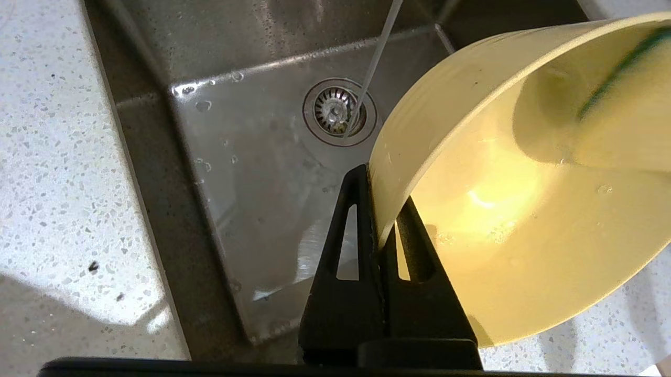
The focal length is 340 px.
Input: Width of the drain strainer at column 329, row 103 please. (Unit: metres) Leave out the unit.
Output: 0.119
